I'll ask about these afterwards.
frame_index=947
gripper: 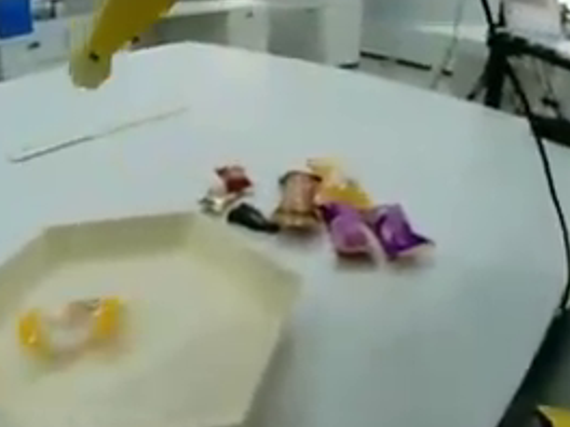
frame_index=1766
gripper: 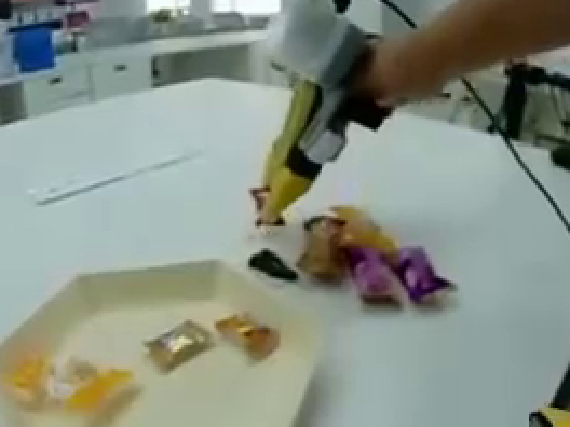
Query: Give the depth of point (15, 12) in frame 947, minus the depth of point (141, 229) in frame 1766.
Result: 1575 mm.
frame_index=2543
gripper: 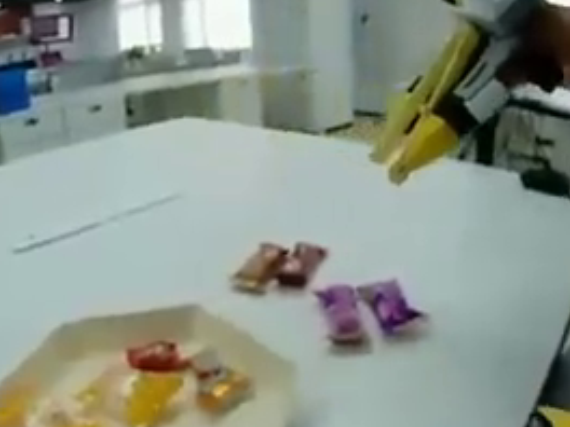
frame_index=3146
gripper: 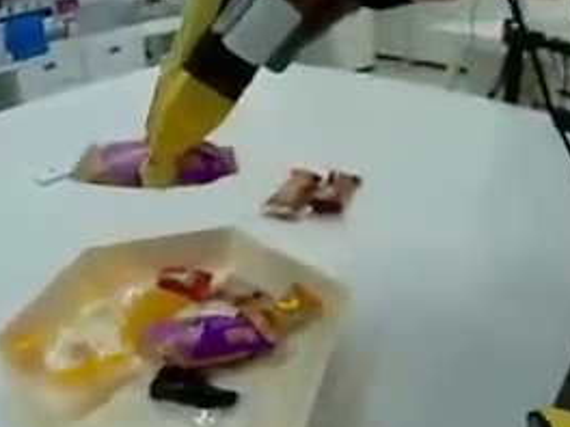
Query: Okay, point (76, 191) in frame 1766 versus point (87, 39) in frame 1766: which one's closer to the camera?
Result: Point (76, 191) in frame 1766.
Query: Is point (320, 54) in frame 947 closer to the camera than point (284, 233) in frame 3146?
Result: No.
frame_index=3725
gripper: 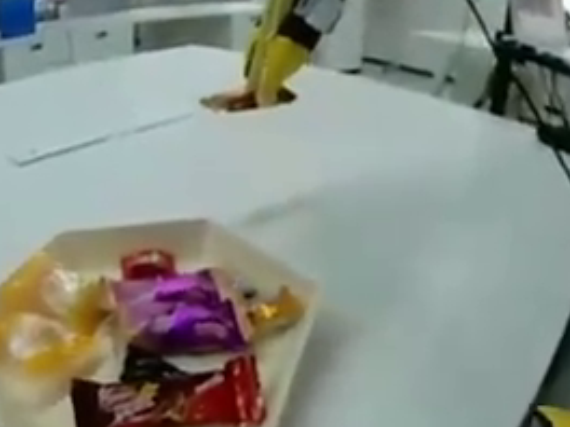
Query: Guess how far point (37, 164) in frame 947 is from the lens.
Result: About 507 mm.
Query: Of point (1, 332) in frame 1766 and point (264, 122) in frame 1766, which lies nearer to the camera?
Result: Point (1, 332) in frame 1766.
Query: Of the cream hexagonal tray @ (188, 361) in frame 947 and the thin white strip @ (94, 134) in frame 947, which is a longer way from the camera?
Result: The thin white strip.
